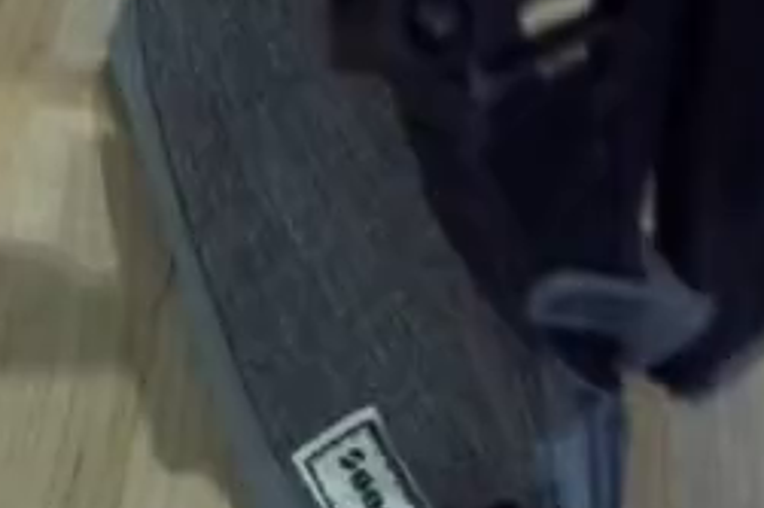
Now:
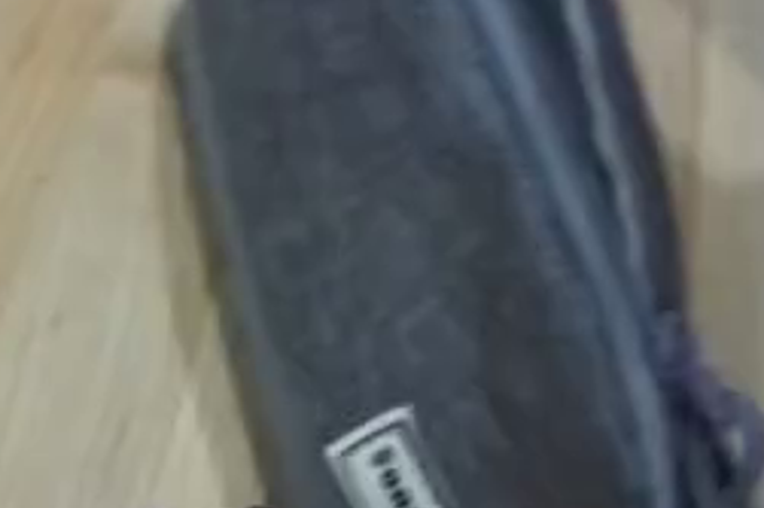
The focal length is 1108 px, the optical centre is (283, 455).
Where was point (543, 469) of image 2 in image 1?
[501, 456]
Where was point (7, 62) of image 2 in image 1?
out of view
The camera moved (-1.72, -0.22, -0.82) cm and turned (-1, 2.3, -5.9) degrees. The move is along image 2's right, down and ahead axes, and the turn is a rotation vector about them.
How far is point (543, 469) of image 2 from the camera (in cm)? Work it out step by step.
In image 1: (501, 456)
Lens distortion: small
With the camera's turn undone = (501, 456) rotated by (1, -2.3, 5.9) degrees = (455, 457)
Parallax in x = 455 - 543 = -88 px
Pixels from centre = 455 - 283 = 172 px
Depth = (focal length * move right - pixels from centre * move ahead) / parallax = (1108 * (-1.72) - 172 * (-0.82)) / (-88) = (-1905.76 - (-141.04)) / (-88) = -1764.72 / (-88) = 20.1 cm
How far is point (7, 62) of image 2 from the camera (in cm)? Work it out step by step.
In image 1: out of view, so can't triangulate
Depth ≈ 29.0 cm
